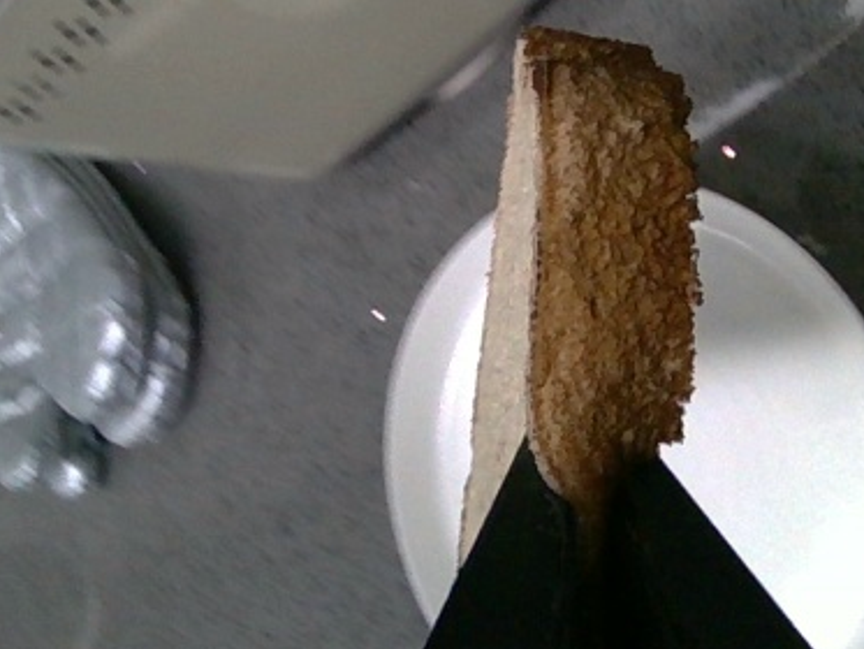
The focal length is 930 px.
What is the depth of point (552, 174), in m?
0.086
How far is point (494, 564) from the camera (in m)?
0.074
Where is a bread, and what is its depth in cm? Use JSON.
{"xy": [594, 283], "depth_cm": 8.4}
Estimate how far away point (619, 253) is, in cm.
8.5
